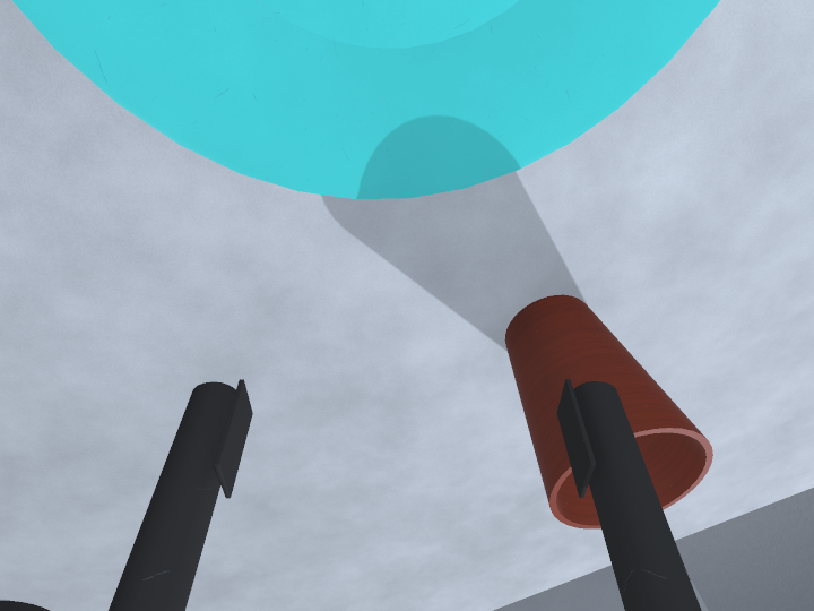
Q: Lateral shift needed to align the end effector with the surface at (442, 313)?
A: 0.020m to the right
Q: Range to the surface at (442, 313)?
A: ~0.304m
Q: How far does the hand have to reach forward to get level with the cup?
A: ~0.104m
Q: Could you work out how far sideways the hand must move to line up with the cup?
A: 0.083m to the right
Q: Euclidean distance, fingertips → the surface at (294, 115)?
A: ~0.134m
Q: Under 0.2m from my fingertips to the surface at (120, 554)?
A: Nope
